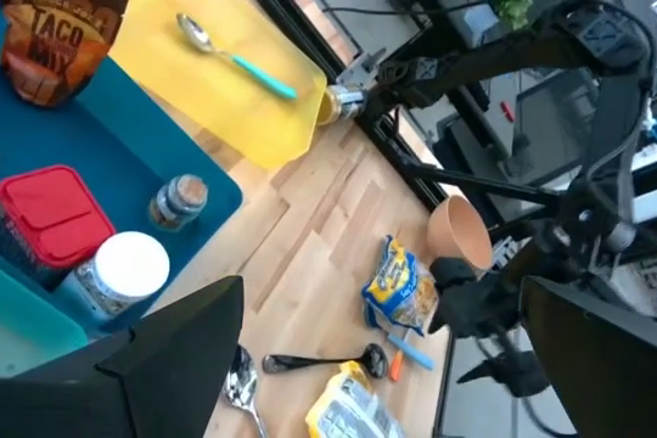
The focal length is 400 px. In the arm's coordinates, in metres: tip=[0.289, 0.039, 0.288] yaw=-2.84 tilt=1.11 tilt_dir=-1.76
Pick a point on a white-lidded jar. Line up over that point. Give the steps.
White-lidded jar: at (124, 273)
Spot straight below the gripper: (88, 403)
Offset right in the picture ≈ -0.026 m (as if seen from straight overhead; perspective puts the point's pixel right of the landing spot)
Offset up in the picture ≈ 0.062 m
Picture right, in the arm's axes = (cos(yaw), sin(yaw)) = (cos(-2.84), sin(-2.84)) = (-0.955, -0.297)
Picture up, in the arm's axes = (-sin(yaw), cos(yaw)) = (0.297, -0.955)
Move = offset right × picture right + offset up × picture up = -0.026 × (-0.955, -0.297) + 0.062 × (0.297, -0.955) = (0.043, -0.051) m
New position = tip + move = (0.289, 0.039) + (0.043, -0.051) = (0.332, -0.012) m
Length of the move = √(0.043² + (-0.051)²) = 0.067 m
Lined up to begin with (within 0.02 m)? 0.067 ≥ 0.02, so no
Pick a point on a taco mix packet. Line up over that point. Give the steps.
Taco mix packet: at (62, 31)
Spot straight below the gripper: (88, 403)
Offset right in the picture ≈ -0.120 m
Offset up in the picture ≈ 0.252 m
Picture right, in the arm's axes = (cos(yaw), sin(yaw)) = (cos(-2.84), sin(-2.84)) = (-0.955, -0.297)
Picture up, in the arm's axes = (-sin(yaw), cos(yaw)) = (0.297, -0.955)
Move = offset right × picture right + offset up × picture up = -0.120 × (-0.955, -0.297) + 0.252 × (0.297, -0.955) = (0.189, -0.205) m
New position = tip + move = (0.289, 0.039) + (0.189, -0.205) = (0.478, -0.166) m
Length of the move = √(0.189² + (-0.205)²) = 0.279 m
Lined up to begin with (within 0.02 m)? 0.279 ≥ 0.02, so no
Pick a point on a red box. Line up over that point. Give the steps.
Red box: at (51, 226)
Spot straight below the gripper: (88, 403)
Offset right in the picture ≈ -0.070 m
Offset up in the picture ≈ 0.090 m
Picture right, in the arm's axes = (cos(yaw), sin(yaw)) = (cos(-2.84), sin(-2.84)) = (-0.955, -0.297)
Picture up, in the arm's axes = (-sin(yaw), cos(yaw)) = (0.297, -0.955)
Move = offset right × picture right + offset up × picture up = -0.070 × (-0.955, -0.297) + 0.090 × (0.297, -0.955) = (0.094, -0.065) m
New position = tip + move = (0.289, 0.039) + (0.094, -0.065) = (0.383, -0.026) m
Length of the move = √(0.094² + (-0.065)²) = 0.114 m
Lined up to begin with (within 0.02 m)? 0.114 ≥ 0.02, so no
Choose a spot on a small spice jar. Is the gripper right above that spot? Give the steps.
Small spice jar: at (179, 201)
Spot straight below the gripper: (88, 403)
Offset right in the picture ≈ 0.010 m
Offset up in the picture ≈ 0.164 m
Picture right, in the arm's axes = (cos(yaw), sin(yaw)) = (cos(-2.84), sin(-2.84)) = (-0.955, -0.297)
Picture up, in the arm's axes = (-sin(yaw), cos(yaw)) = (0.297, -0.955)
Move = offset right × picture right + offset up × picture up = 0.010 × (-0.955, -0.297) + 0.164 × (0.297, -0.955) = (0.039, -0.160) m
New position = tip + move = (0.289, 0.039) + (0.039, -0.160) = (0.328, -0.121) m
Length of the move = √(0.039² + (-0.160)²) = 0.165 m
Lined up (within 0.02 m)? 0.165 ≥ 0.02, so no
